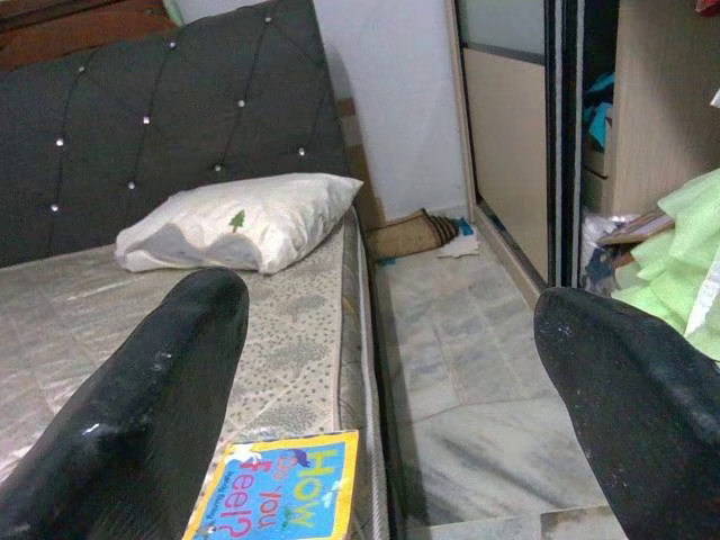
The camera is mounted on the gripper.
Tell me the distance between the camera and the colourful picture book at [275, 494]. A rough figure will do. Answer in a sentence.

In this image, the depth of the colourful picture book at [275, 494] is roughly 0.53 metres.

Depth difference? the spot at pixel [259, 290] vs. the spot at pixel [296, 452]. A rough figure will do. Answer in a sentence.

The spot at pixel [259, 290] is more remote from the camera than the spot at pixel [296, 452] by 0.40 metres.

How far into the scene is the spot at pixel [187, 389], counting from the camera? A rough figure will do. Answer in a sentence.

From the lens, the spot at pixel [187, 389] is about 0.07 metres away.

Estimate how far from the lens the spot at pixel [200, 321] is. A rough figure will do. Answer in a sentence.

The spot at pixel [200, 321] has a depth from the camera of 0.08 metres.

